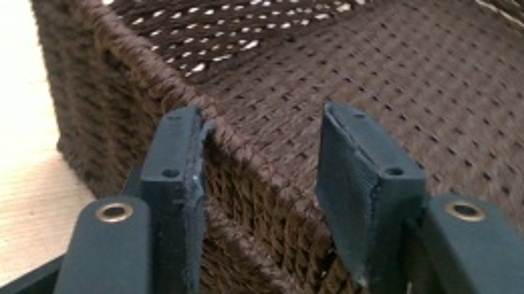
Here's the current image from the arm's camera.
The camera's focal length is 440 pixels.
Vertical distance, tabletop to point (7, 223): 0 mm
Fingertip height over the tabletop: 116 mm
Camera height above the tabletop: 203 mm
